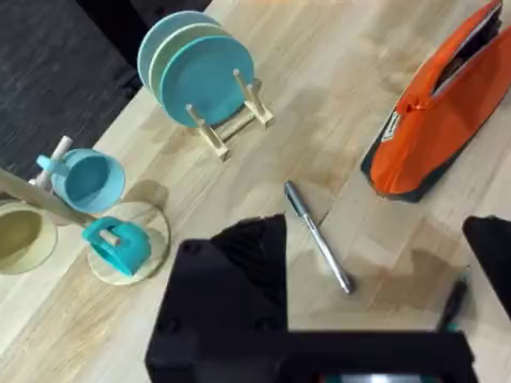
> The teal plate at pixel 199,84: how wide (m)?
0.11 metres.
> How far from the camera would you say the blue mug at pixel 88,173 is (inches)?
14 inches.
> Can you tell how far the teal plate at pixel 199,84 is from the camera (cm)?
43 centimetres.
